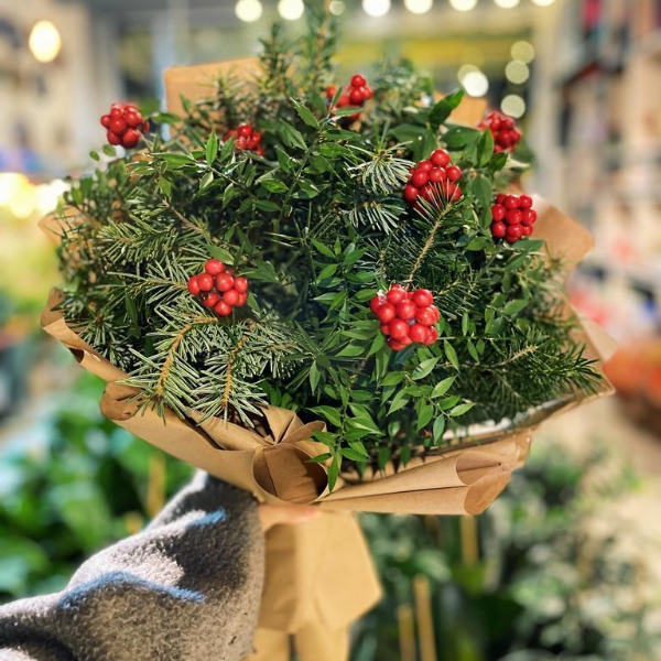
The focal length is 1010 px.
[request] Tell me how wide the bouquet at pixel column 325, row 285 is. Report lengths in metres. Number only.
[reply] 0.437
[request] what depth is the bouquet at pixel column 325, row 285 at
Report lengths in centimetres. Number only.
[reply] 75.4
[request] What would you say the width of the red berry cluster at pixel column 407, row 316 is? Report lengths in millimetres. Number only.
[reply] 52
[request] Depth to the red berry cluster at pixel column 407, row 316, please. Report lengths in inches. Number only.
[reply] 27.2
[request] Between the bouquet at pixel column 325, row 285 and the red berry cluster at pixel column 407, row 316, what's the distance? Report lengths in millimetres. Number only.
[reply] 87
